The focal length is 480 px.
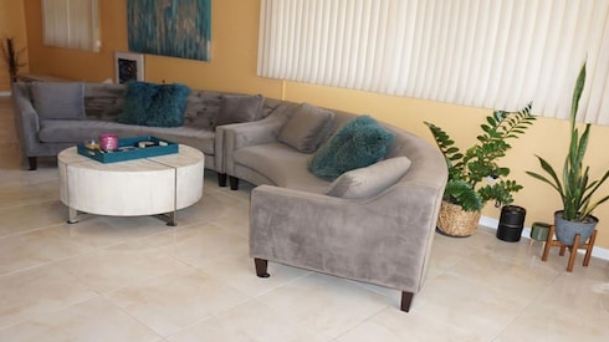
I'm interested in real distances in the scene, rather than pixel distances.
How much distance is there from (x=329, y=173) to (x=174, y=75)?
3.73m

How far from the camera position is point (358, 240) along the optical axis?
2.63 metres

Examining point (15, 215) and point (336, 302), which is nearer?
point (336, 302)

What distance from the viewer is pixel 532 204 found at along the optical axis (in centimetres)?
386

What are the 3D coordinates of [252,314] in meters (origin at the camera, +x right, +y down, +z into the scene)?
(-0.27, 0.75, 2.57)

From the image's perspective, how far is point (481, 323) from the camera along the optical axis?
2597 mm

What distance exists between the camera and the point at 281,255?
2834 millimetres

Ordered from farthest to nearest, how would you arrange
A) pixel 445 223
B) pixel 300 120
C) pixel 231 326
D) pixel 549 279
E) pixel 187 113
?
pixel 187 113
pixel 300 120
pixel 445 223
pixel 549 279
pixel 231 326

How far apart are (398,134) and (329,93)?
4.83 ft

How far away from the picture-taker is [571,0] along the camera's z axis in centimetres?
338

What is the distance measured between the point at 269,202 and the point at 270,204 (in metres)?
0.02

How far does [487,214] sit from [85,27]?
6716mm

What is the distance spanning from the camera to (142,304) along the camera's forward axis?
2614 mm

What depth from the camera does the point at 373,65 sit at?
4.53 meters

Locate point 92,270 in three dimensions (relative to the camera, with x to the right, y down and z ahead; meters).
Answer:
(-1.26, 0.59, 2.94)

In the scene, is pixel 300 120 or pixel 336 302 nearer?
pixel 336 302

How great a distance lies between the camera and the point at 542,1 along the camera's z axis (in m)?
3.50

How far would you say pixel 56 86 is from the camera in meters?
5.15

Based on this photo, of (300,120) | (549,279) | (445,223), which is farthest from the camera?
(300,120)

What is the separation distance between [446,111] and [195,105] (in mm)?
2729

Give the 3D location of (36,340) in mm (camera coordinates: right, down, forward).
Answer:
(-1216, 768, 2271)

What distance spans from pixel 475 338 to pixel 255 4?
14.0ft
